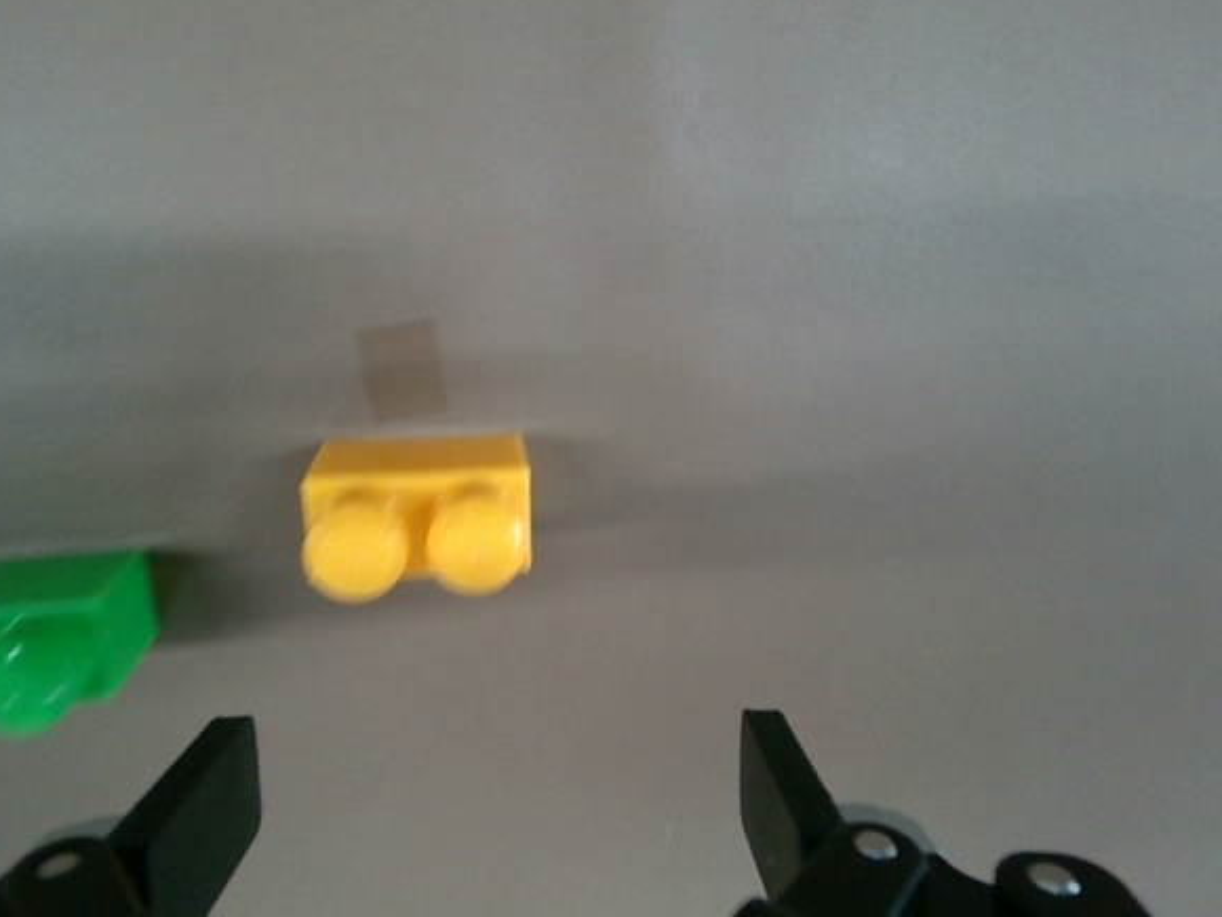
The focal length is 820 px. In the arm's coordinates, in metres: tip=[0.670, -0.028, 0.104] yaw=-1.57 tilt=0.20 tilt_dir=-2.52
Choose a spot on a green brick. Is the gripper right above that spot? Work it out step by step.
Green brick: at (9, 641)
Where the gripper would land: (489, 589)
Error right in the picture ≈ -0.130 m
Error up in the picture ≈ -0.009 m
Picture right, in the arm's axes = (cos(yaw), sin(yaw)) = (cos(-1.57), sin(-1.57)) = (0.001, -1.000)
Picture up, in the arm's axes = (-sin(yaw), cos(yaw)) = (1.000, 0.001)
Move = error right · picture right + error up · picture up = -0.130 · (0.001, -1.000) + (-0.009) · (1.000, 0.001) = (-0.009, 0.130) m
New position = tip + move = (0.670, -0.028) + (-0.009, 0.130) = (0.661, 0.102) m
Length of the move = √((-0.009)² + 0.130²) = 0.130 m
Lined up (within 0.02 m)? 0.130 ≥ 0.02, so no
